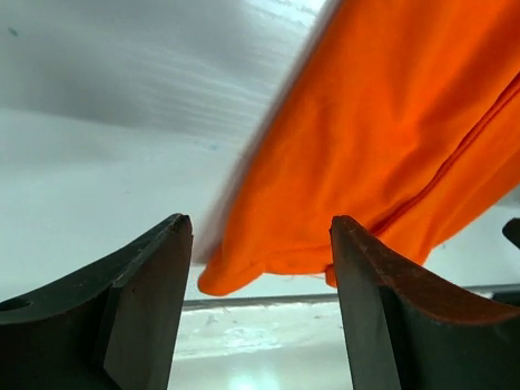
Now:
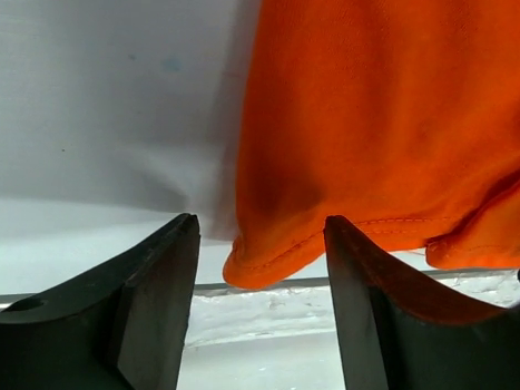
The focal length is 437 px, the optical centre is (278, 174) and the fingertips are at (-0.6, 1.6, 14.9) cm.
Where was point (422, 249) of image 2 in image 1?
[323, 273]
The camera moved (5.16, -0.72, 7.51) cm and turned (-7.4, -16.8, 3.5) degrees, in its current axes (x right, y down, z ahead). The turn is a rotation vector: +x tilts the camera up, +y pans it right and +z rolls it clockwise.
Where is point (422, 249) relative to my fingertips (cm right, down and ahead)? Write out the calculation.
Match in image 1: (323, 273)
Lens distortion: small
Corrected for the turn = (323, 273) rotated by (7.4, 16.8, -3.5) degrees = (463, 213)
Disparity in x = 463 - 422 = 41 px
Pixels from centre = 463 - 278 = 185 px
Depth = (focal length · move right - pixels from centre · move ahead) / disparity = (437 · 5.16 - 185 · 7.51) / 41 = (2254.92 - 1389.35) / 41 = 865.57 / 41 = 21.1 cm
Right of the camera = (x - centre x) · depth / focal length = (422 - 278) · 21.1 / 437 = 7.0 cm
Down from the camera = (y - centre y) · depth / focal length = (249 - 174) · 21.1 / 437 = 3.6 cm
Offset = (right, down, depth) - fingertips = (7.0, 3.6, 21.1) - (-0.6, 1.6, 14.9) = (7.6, 2.0, 6.2) cm
If I closed now, would that point be between the fingertips? no
